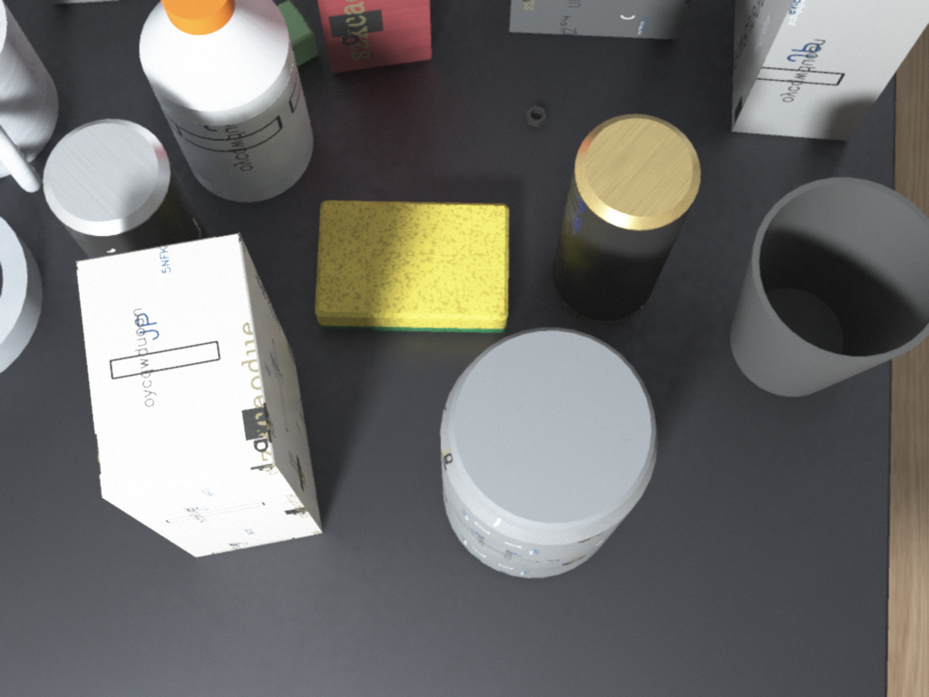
Query: I want to know how far the sponge near (413,266) is from the camera. Give it in cm.
Result: 63.0
Query: Report the depth value at the cup near (832,286). Give it in cm.
Result: 63.3
Query: What is the distance between the camera and the box near (196,397), in cm?
Result: 45.9
Query: Now determine: point (762,146) or the can near (118,191), which is farther from the camera?
Result: point (762,146)
